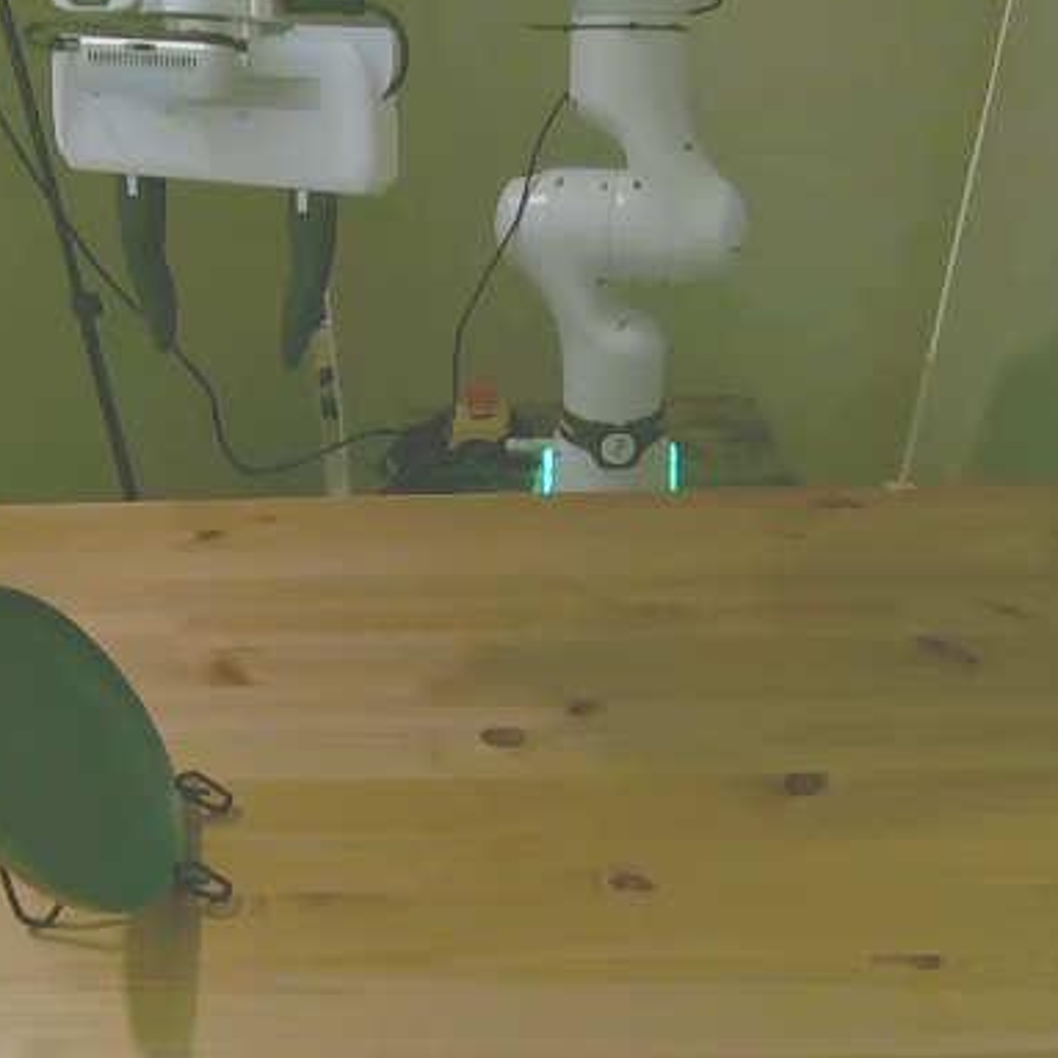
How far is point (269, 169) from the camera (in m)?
0.568
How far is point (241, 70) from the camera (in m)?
0.556
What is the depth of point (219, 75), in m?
0.561
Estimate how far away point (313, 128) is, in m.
0.550
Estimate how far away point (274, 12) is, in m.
0.542
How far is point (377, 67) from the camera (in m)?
0.541
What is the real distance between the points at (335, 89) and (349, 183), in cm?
4.5
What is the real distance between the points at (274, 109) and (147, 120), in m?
0.079
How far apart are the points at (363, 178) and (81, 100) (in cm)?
17.3
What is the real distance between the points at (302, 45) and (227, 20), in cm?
4.2
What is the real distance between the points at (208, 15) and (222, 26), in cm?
0.9
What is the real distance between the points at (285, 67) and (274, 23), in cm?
3.0
